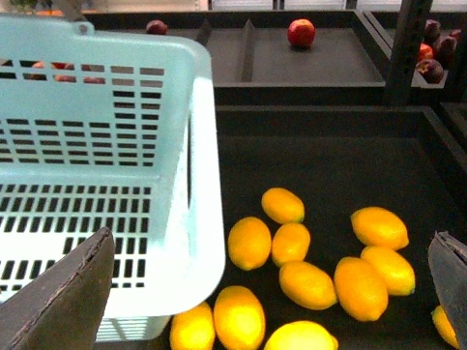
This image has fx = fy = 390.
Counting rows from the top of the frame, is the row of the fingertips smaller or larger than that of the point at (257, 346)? Smaller
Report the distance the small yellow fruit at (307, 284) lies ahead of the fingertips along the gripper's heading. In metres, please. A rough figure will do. About 0.27 m
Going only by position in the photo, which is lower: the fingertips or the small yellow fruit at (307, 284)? The small yellow fruit at (307, 284)
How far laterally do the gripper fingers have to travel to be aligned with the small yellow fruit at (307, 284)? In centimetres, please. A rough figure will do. Right: 8 cm
